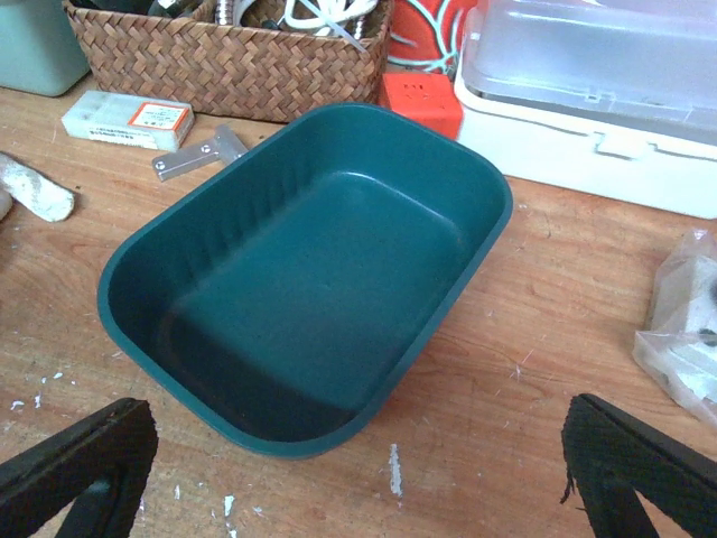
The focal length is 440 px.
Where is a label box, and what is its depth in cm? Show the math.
Location: (129, 118)
Opposite edges: (67, 111), (189, 129)
Span in pixels = √((189 − 67)² + (129 − 111)²) = 123 px
True span ≈ 10.2 cm
Depth = focal length × true span ÷ span in pixels = 440 × 10.2 ÷ 123 = 36.5 cm
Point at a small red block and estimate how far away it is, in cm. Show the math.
Location: (417, 101)
Opposite edges: (383, 76), (462, 113)
Span in pixels = √((462 − 383)² + (113 − 76)²) = 87 px
True span ≈ 7.4 cm
Depth = focal length × true span ÷ span in pixels = 440 × 7.4 ÷ 87 = 37.4 cm
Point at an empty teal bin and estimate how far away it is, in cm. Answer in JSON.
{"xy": [309, 280], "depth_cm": 30.7}
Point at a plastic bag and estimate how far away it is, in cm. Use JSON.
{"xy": [683, 336], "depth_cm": 26.3}
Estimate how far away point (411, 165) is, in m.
0.34
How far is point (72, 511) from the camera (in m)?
0.08
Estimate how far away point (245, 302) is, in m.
0.29
